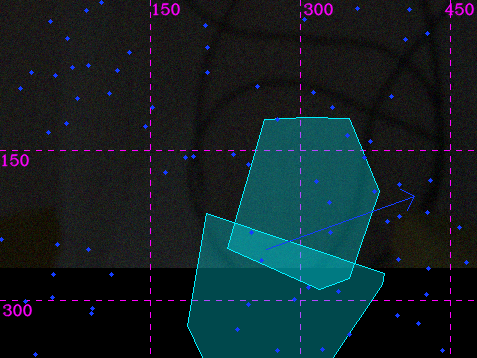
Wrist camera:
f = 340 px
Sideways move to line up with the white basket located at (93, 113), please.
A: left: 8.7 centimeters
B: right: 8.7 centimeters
A

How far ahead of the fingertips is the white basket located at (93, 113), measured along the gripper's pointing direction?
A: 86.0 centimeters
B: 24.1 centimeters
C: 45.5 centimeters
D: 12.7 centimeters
D

